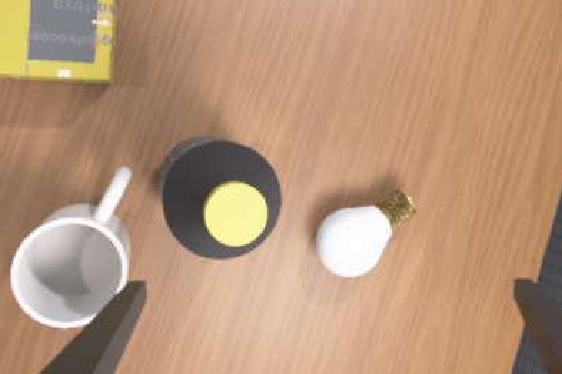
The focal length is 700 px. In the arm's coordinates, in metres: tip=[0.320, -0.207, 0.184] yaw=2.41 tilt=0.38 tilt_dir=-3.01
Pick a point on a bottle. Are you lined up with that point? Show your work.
Bottle: pixel (226, 204)
Where the gripper would land: (236, 201)
Error right in the picture ≈ -0.004 m
Error up in the picture ≈ -0.001 m
Picture right, in the arm's axes = (cos(yaw), sin(yaw)) = (cos(2.41), sin(2.41)) = (-0.744, 0.668)
Picture up, in the arm's axes = (-sin(yaw), cos(yaw)) = (-0.668, -0.744)
Move = error right × picture right + error up × picture up = -0.004 × (-0.744, 0.668) + (-0.001) × (-0.668, -0.744) = (0.004, -0.002) m
Goal = tip + move = (0.320, -0.207) + (0.004, -0.002) = (0.324, -0.209) m
Length of the move = √(0.004² + (-0.002)²) = 0.004 m
Lined up (within 0.02 m)? 0.004 < 0.02, so yes
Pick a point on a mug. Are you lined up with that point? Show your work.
Mug: pixel (73, 260)
Where the gripper would land: (236, 201)
Error right in the picture ≈ -0.093 m
Error up in the picture ≈ -0.063 m
Picture right, in the arm's axes = (cos(yaw), sin(yaw)) = (cos(2.41), sin(2.41)) = (-0.744, 0.668)
Picture up, in the arm's axes = (-sin(yaw), cos(yaw)) = (-0.668, -0.744)
Move = error right × picture right + error up × picture up = -0.093 × (-0.744, 0.668) + (-0.063) × (-0.668, -0.744) = (0.111, -0.015) m
Goal = tip + move = (0.320, -0.207) + (0.111, -0.015) = (0.431, -0.222) m
Length of the move = √(0.111² + (-0.015)²) = 0.112 m
Lined up (within 0.02 m)? 0.112 ≥ 0.02, so no
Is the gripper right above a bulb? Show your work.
Bulb: pixel (361, 233)
Where the gripper would land: (236, 201)
Error right in the picture ≈ 0.111 m
Error up in the picture ≈ -0.044 m
Picture right, in the arm's axes = (cos(yaw), sin(yaw)) = (cos(2.41), sin(2.41)) = (-0.744, 0.668)
Picture up, in the arm's axes = (-sin(yaw), cos(yaw)) = (-0.668, -0.744)
Move = error right × picture right + error up × picture up = 0.111 × (-0.744, 0.668) + (-0.044) × (-0.668, -0.744) = (-0.053, 0.107) m
Goal = tip + move = (0.320, -0.207) + (-0.053, 0.107) = (0.267, -0.100) m
Length of the move = √((-0.053)² + 0.107²) = 0.119 m
Lined up (within 0.02 m)? 0.119 ≥ 0.02, so no
